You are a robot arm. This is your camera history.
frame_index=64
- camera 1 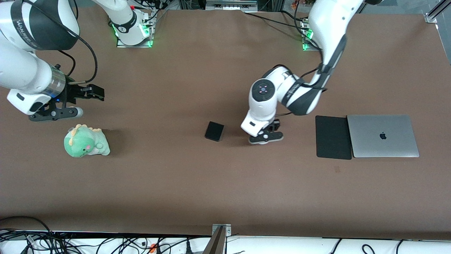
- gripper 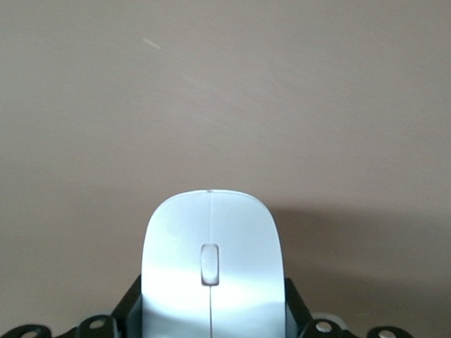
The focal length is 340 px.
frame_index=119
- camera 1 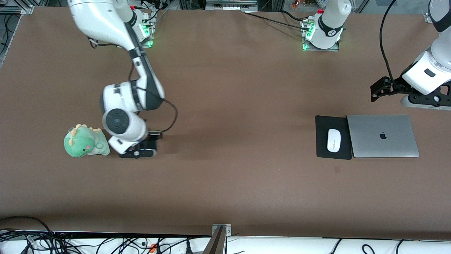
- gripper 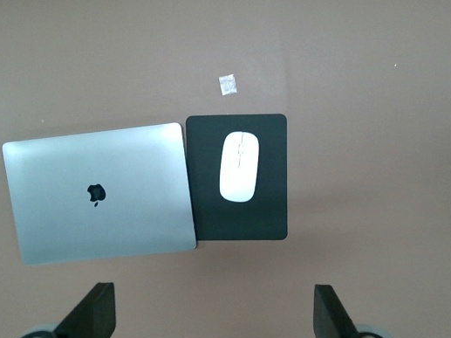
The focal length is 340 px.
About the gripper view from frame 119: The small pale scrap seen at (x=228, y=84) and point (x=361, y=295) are 41.5 cm apart.
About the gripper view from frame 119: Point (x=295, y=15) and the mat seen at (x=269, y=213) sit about 31.7 cm from each other.
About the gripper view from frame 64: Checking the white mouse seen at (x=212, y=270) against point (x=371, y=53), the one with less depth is the white mouse seen at (x=212, y=270).
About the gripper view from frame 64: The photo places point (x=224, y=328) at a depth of 13.5 cm.
